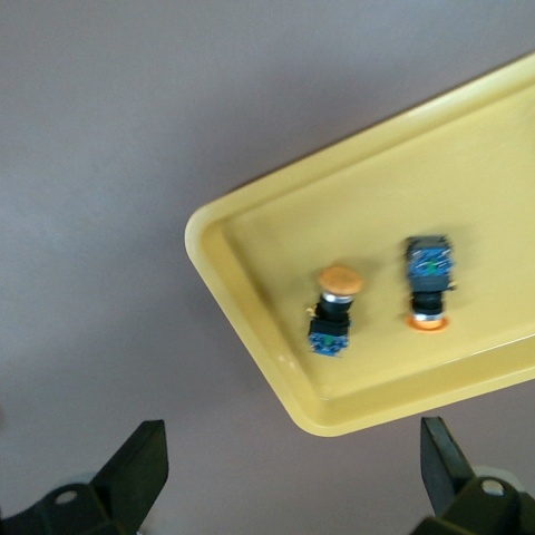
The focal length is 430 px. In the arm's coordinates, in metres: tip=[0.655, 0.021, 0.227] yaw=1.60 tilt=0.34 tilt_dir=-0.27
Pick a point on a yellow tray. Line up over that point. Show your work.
Yellow tray: pixel (509, 164)
Spot straight below the gripper: (333, 226)
Offset right in the picture ~ 0.139 m
Offset up in the picture ~ 0.054 m
Picture right, in the arm's axes = (cos(yaw), sin(yaw)) = (cos(1.60), sin(1.60)) = (-0.029, 1.000)
Picture up, in the arm's axes = (-sin(yaw), cos(yaw)) = (-1.000, -0.029)
Move = offset right * picture right + offset up * picture up = 0.139 * (-0.029, 1.000) + 0.054 * (-1.000, -0.029) = (-0.058, 0.137) m
New position = tip + move = (0.655, 0.021) + (-0.058, 0.137) = (0.597, 0.158) m
Distance to move = sqrt((-0.058)**2 + 0.137**2) = 0.149 m
Lined up before the move (within 0.02 m)? 0.149 >= 0.02, so no
